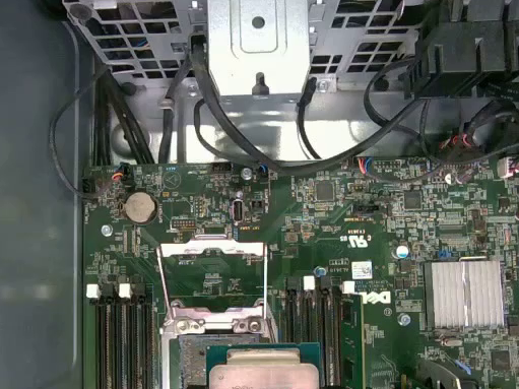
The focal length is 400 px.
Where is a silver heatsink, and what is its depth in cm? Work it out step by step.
Location: (463, 288)
Edges: (426, 296), (501, 293)
Apparent size = sqrt((501 - 426)^2 + (296 - 293)^2) = 75 px
Actual size: about 4.5 cm
Distance from the camera = focal length * actual size / apparent size = 400 * 4.5 / 75 = 24.0 cm
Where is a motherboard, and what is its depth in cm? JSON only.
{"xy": [411, 280], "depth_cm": 26.2}
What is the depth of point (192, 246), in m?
0.253
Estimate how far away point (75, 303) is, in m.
0.259
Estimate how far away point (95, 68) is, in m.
0.274
